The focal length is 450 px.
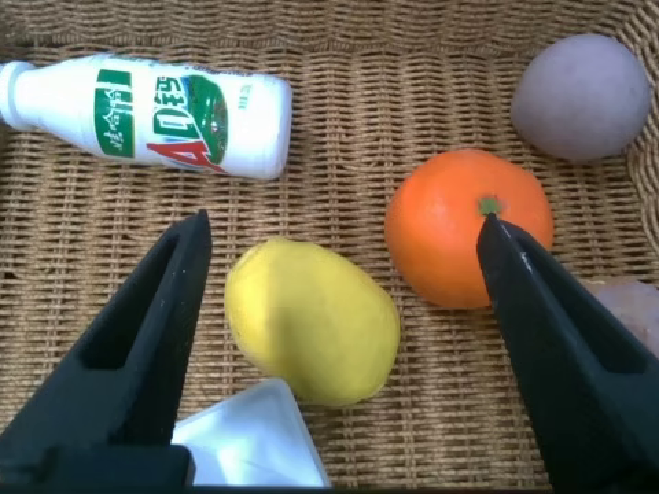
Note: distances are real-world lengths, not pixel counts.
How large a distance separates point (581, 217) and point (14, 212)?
317 mm

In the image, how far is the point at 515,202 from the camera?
0.644ft

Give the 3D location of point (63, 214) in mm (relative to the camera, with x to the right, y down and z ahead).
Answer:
(-143, -17, 232)

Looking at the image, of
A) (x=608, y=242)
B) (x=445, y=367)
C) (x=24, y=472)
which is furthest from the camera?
(x=608, y=242)

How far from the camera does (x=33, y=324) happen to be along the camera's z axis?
0.213 meters

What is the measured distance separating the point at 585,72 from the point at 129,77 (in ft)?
0.738

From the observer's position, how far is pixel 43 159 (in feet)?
0.790

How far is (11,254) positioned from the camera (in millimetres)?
223

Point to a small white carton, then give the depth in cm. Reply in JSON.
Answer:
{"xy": [250, 437], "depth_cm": 13.1}

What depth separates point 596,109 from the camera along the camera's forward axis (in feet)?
0.768

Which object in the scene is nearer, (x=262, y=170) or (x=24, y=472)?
(x=24, y=472)

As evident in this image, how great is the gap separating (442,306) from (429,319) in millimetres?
19

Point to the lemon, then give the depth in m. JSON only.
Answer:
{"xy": [310, 320], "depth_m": 0.166}

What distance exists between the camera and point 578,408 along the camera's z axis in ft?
0.262

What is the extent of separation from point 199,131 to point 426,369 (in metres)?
0.160

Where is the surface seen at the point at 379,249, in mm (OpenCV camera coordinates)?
(27, 1, 244)

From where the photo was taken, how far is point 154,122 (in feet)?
0.657

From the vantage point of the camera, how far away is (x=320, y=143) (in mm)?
264

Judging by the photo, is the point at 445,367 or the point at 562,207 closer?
the point at 445,367
